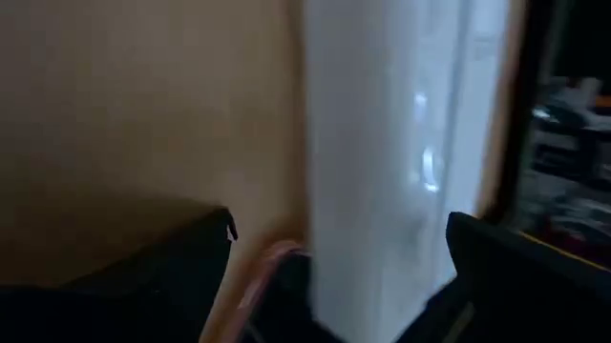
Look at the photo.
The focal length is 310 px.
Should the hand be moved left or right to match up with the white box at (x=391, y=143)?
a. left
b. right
b. right

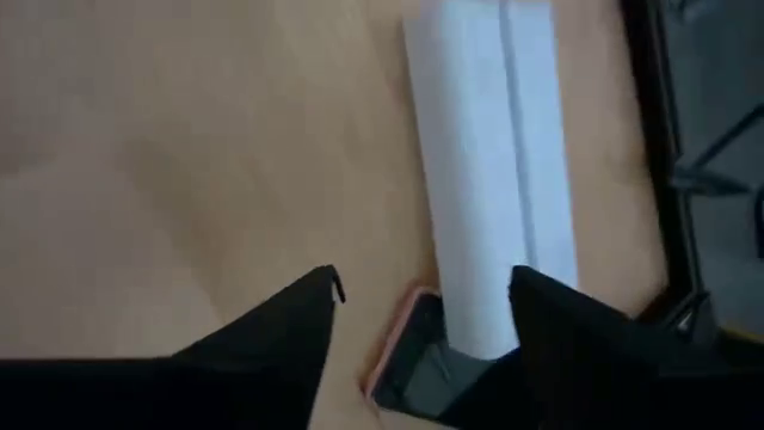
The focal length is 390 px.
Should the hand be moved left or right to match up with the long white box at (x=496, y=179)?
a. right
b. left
a. right

